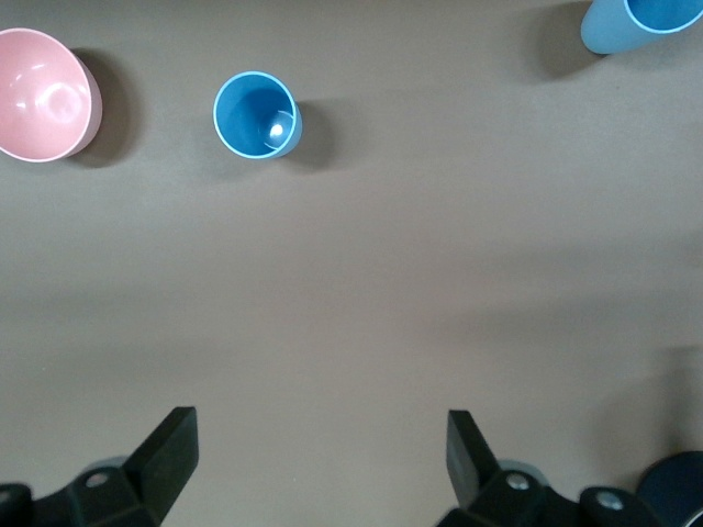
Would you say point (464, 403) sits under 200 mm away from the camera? no
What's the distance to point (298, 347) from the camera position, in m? Around 0.553 m.
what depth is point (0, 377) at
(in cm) Roughly 58.0 cm from the viewpoint.
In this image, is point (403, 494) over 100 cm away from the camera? no
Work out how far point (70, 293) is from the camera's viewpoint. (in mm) I'd estimate 551 mm.
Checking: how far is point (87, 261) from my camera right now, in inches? It's about 21.3 in away.
